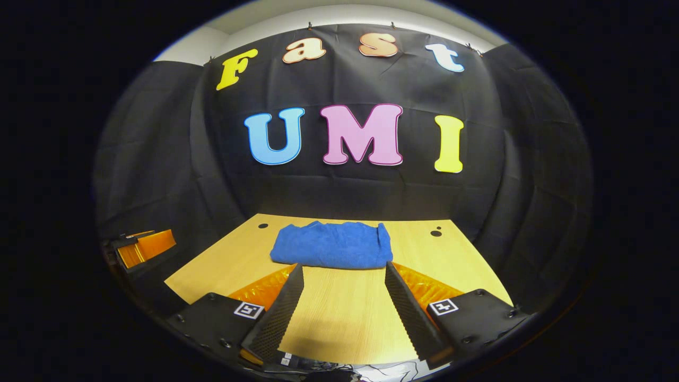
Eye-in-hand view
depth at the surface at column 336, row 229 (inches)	30.4
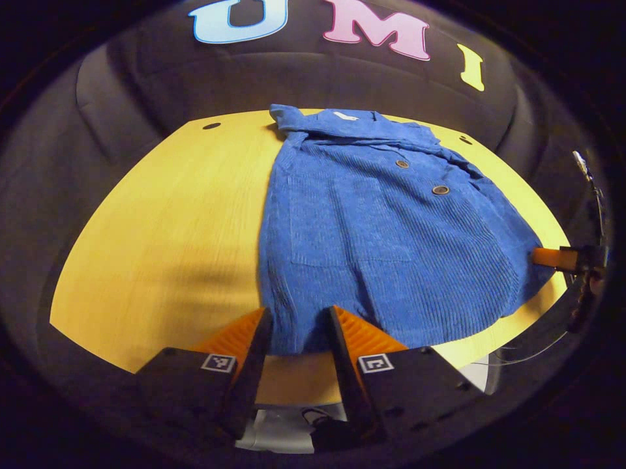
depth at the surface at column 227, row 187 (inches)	10.1
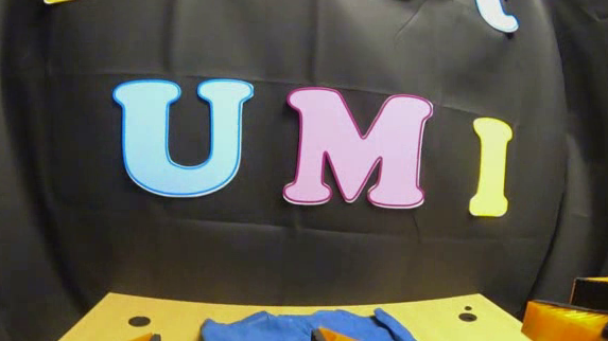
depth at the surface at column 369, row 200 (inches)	32.5
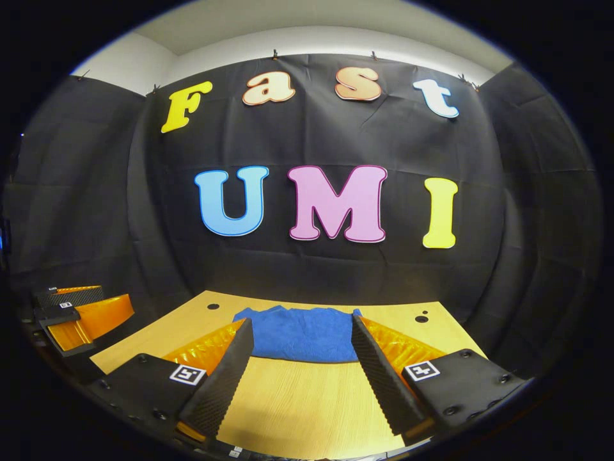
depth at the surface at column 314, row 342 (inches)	22.0
